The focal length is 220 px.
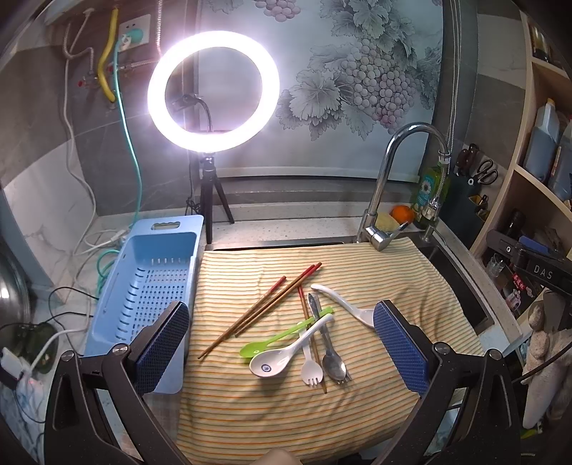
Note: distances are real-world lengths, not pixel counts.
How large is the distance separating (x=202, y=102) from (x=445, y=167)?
56.9cm

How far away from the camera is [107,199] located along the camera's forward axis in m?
0.498

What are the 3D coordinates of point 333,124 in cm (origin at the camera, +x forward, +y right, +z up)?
(54.4, 14.1, 31.7)

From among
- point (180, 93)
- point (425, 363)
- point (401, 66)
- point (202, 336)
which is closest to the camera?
point (425, 363)

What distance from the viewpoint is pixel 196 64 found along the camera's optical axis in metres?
0.374

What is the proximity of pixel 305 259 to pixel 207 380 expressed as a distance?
304mm

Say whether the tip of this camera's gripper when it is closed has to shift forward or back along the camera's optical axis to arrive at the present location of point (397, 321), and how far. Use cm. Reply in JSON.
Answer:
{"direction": "back", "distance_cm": 4.6}

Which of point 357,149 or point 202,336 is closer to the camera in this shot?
point 202,336

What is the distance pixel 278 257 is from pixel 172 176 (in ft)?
1.137

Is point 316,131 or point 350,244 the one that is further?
point 316,131

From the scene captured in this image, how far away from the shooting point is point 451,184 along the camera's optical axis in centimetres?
58.1

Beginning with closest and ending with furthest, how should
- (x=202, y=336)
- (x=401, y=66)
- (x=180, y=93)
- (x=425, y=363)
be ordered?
(x=425, y=363) < (x=202, y=336) < (x=180, y=93) < (x=401, y=66)

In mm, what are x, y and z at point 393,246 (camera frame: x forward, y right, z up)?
(505, 281, -20)

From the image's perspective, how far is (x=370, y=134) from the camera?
573 millimetres

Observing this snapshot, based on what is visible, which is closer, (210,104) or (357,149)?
(210,104)

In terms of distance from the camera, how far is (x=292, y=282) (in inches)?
15.61

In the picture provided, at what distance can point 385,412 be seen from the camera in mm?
216

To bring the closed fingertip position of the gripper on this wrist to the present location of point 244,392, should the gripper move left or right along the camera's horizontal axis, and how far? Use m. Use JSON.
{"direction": "left", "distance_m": 0.052}

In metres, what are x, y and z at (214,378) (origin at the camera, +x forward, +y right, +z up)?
(0.254, -0.096, -0.198)

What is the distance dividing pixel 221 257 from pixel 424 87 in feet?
2.587

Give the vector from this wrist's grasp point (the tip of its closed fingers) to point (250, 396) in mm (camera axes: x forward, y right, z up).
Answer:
(109, -44, -179)

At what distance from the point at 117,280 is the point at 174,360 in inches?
8.74

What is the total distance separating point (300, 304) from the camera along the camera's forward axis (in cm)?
37.4

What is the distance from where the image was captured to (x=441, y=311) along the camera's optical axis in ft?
1.127

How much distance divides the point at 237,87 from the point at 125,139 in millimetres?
311

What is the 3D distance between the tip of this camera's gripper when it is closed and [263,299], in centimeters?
25.4

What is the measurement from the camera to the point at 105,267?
1.398ft
